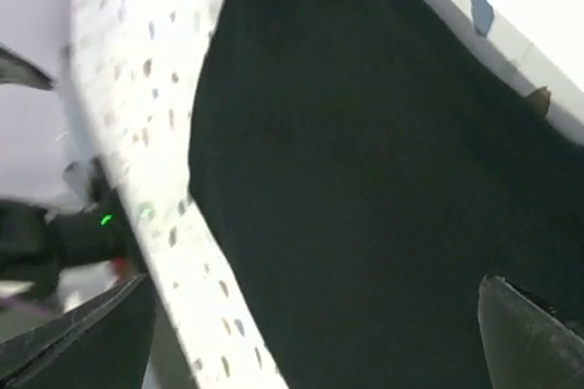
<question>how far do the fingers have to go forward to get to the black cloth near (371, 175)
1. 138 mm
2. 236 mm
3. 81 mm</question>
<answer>3</answer>
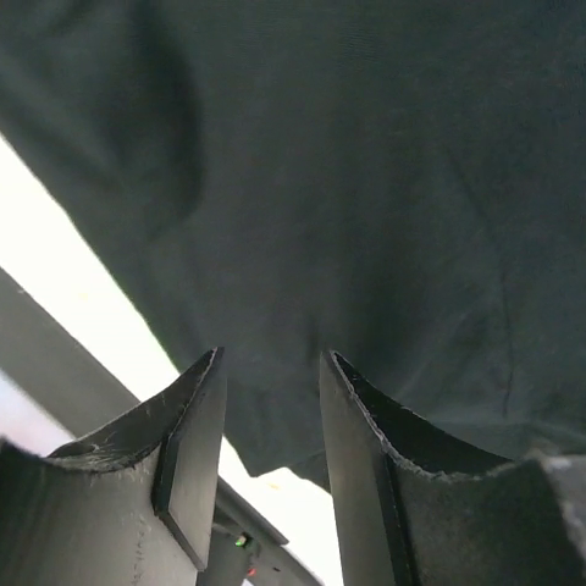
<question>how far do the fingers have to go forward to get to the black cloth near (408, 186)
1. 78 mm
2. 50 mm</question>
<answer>2</answer>
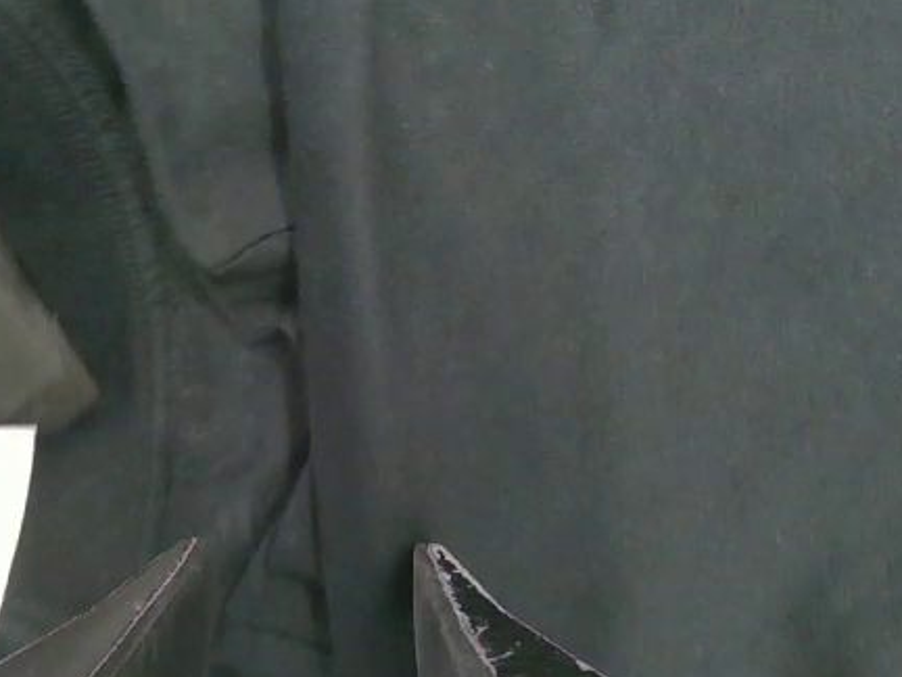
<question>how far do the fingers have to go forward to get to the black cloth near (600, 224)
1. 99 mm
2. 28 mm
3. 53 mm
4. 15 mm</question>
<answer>3</answer>
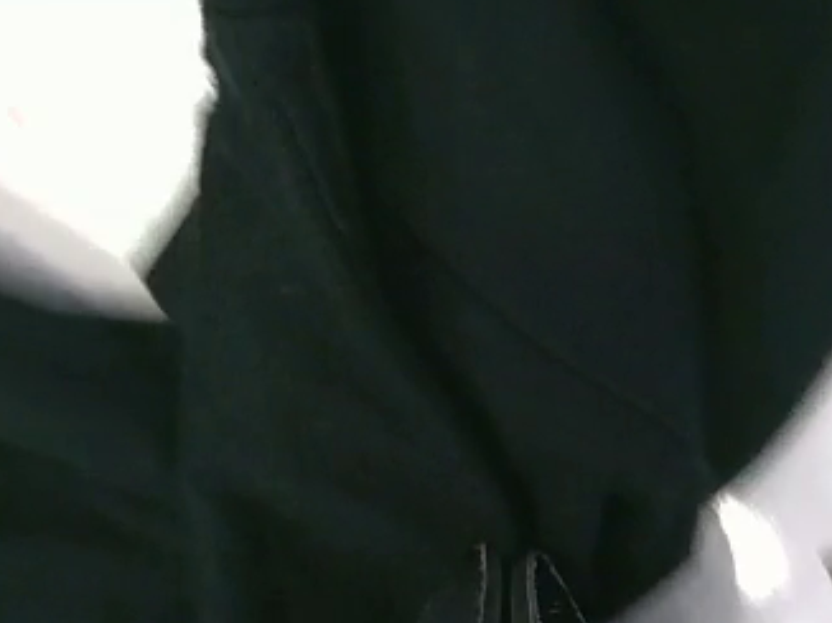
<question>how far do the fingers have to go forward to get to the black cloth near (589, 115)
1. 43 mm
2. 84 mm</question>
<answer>1</answer>
